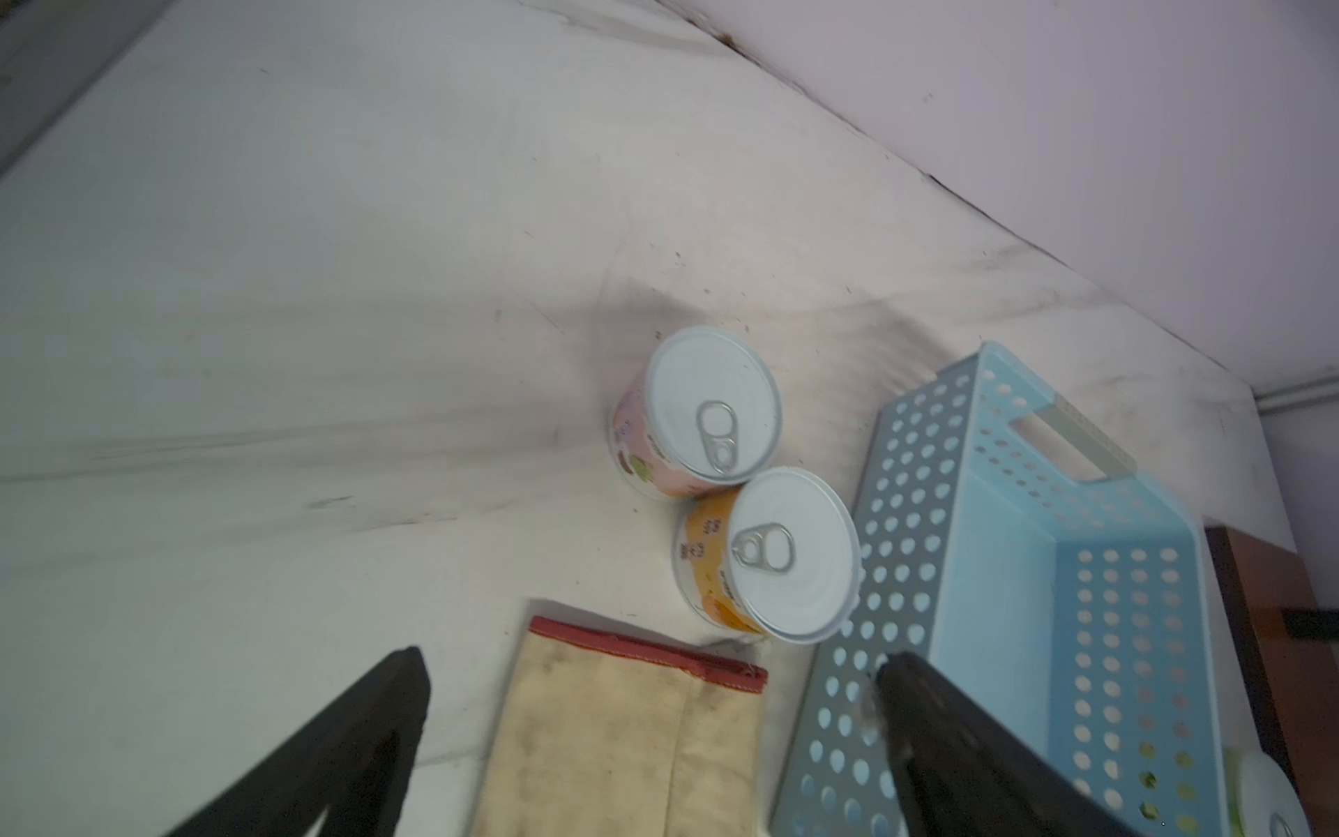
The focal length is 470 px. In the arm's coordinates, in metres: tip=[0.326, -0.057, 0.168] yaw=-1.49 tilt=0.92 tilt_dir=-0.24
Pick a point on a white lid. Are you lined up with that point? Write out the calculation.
White lid: pixel (708, 370)
Where the gripper would land, going straight down: (543, 646)
Gap right in the picture ≈ 0.062 m
Gap up in the picture ≈ 0.116 m
Picture right, in the arm's axes = (cos(yaw), sin(yaw)) = (cos(-1.49), sin(-1.49)) = (0.081, -0.997)
Picture up, in the arm's axes = (-sin(yaw), cos(yaw)) = (0.997, 0.081)
Move = gap right * picture right + gap up * picture up = 0.062 * (0.081, -0.997) + 0.116 * (0.997, 0.081) = (0.121, -0.052) m
New position = tip + move = (0.326, -0.057) + (0.121, -0.052) = (0.447, -0.109) m
Length of the move = sqrt(0.121^2 + (-0.052)^2) = 0.132 m
Lined up (within 0.02 m)? 0.132 >= 0.02, so no
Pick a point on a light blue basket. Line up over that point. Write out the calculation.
Light blue basket: pixel (1034, 577)
Where the gripper would land, going straight down: (543, 646)
Gap right in the picture ≈ 0.365 m
Gap up in the picture ≈ 0.036 m
Picture right, in the arm's axes = (cos(yaw), sin(yaw)) = (cos(-1.49), sin(-1.49)) = (0.081, -0.997)
Picture up, in the arm's axes = (-sin(yaw), cos(yaw)) = (0.997, 0.081)
Move = gap right * picture right + gap up * picture up = 0.365 * (0.081, -0.997) + 0.036 * (0.997, 0.081) = (0.065, -0.361) m
New position = tip + move = (0.326, -0.057) + (0.065, -0.361) = (0.391, -0.418) m
Length of the move = sqrt(0.065^2 + (-0.361)^2) = 0.367 m
Lined up to begin with (within 0.02 m)? 0.367 >= 0.02, so no
